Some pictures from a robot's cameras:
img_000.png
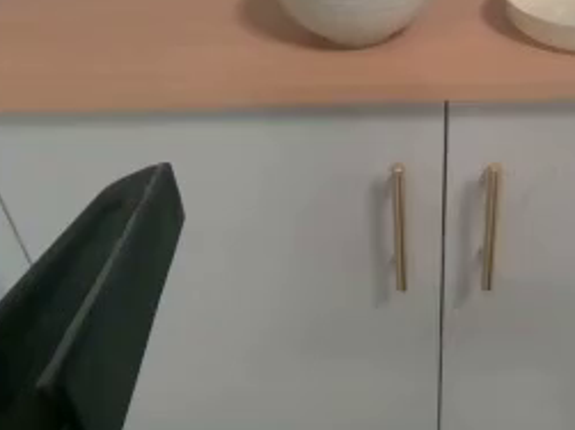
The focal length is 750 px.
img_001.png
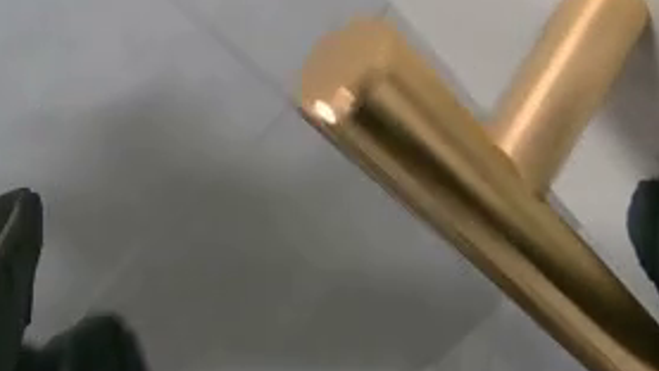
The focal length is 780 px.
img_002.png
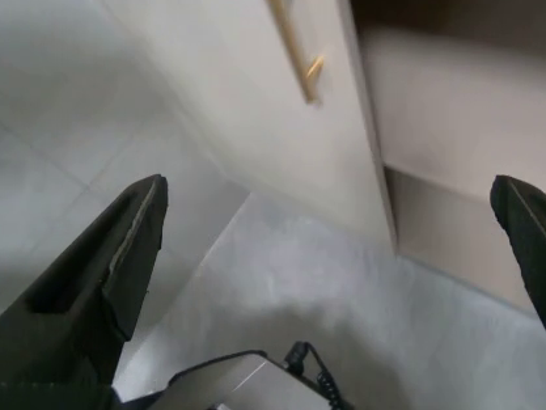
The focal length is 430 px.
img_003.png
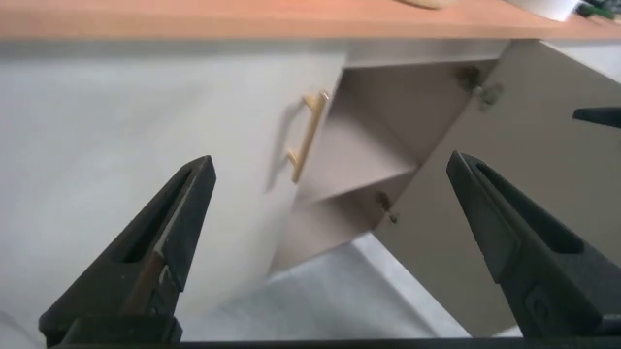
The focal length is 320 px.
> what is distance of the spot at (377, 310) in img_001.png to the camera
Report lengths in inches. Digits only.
33.0
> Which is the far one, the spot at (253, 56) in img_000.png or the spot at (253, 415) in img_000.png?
spot at (253, 415) in img_000.png
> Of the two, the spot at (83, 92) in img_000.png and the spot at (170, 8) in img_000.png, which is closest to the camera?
spot at (83, 92) in img_000.png
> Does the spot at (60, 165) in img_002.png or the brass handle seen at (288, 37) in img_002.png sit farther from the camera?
spot at (60, 165) in img_002.png
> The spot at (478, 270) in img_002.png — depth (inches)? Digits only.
27.9
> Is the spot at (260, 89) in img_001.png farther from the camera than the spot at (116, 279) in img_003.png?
Yes.
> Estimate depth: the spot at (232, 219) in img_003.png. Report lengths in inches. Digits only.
18.0
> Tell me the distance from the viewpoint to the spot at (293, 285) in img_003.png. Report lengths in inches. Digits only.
36.0
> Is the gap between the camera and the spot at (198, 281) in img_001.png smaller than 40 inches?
Yes.
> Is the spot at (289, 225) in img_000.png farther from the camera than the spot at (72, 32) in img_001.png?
Yes.
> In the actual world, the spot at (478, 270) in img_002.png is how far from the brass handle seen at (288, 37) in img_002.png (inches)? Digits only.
21.5
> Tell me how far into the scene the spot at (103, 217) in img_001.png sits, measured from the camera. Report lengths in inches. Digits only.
27.0
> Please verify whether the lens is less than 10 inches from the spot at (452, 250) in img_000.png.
No.
